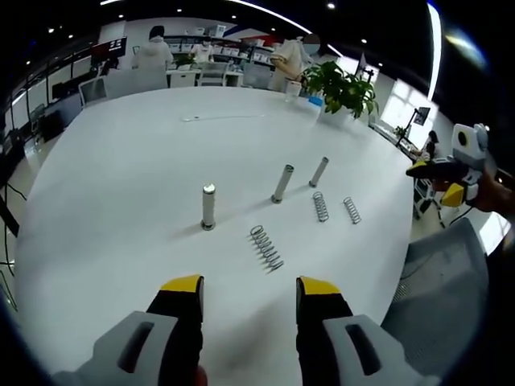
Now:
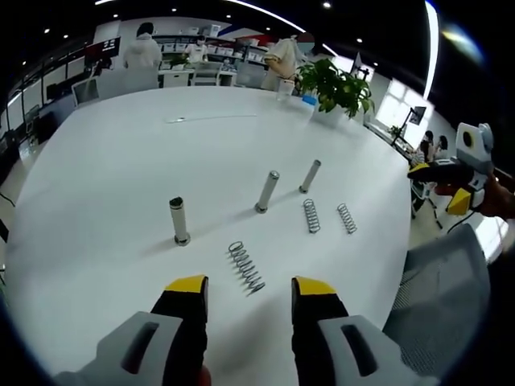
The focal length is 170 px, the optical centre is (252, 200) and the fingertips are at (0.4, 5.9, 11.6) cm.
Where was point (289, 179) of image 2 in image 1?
[300, 175]
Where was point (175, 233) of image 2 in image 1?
[203, 218]
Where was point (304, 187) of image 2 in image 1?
[313, 182]
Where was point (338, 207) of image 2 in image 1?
[344, 200]
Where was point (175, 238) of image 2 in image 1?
[202, 223]
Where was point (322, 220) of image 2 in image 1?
[330, 211]
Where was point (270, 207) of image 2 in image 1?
[285, 198]
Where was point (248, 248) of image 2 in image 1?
[267, 231]
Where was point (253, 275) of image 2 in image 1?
[273, 255]
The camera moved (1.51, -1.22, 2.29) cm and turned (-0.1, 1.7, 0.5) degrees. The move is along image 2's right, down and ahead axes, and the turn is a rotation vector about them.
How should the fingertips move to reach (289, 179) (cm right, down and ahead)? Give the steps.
Same point in image 1: (300, 175)
Lens distortion: small
With the camera's turn undone = (300, 175) rotated by (0.1, -1.7, -0.5) degrees = (294, 175)
Shift in x = 294 - 289 = 5 px, too small to triangulate
Estimated depth ≈ 28.5 cm
Right of the camera = (x - centre x) * depth / focal length = (289 - 252) * 28.5 / 170 = 6.2 cm
Down from the camera = (y - centre y) * depth / focal length = (179 - 200) * 28.5 / 170 = -3.5 cm
From the fingertips = (right, down, depth) - fingertips = (6.2, -3.5, 28.5) - (0.4, 5.9, 11.6) = (5.8, -9.4, 16.9) cm
Between the fingers? no
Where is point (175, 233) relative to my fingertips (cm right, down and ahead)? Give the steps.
Same point in image 1: (203, 218)
Lens distortion: too large to triangulate
Estimated depth ≈ 14.8 cm
Right of the camera ≈ -7.3 cm
Down from the camera ≈ 3.1 cm
From the fingertips = (right, down, depth) - fingertips = (-7.3, 3.1, 14.8) - (0.4, 5.9, 11.6) = (-7.7, -2.8, 3.2) cm
Between the fingers? no
